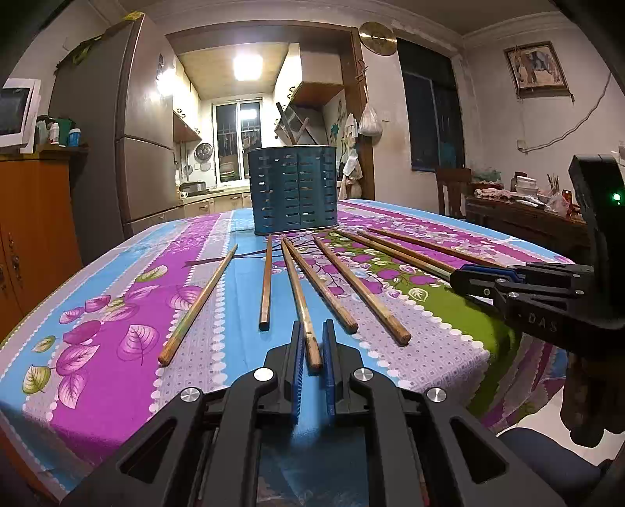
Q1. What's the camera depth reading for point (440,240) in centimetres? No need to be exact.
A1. 31 cm

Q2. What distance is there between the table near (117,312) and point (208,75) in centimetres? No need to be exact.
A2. 316 cm

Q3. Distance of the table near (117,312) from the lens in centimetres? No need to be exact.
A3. 16 cm

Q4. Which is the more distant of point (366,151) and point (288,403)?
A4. Point (366,151)

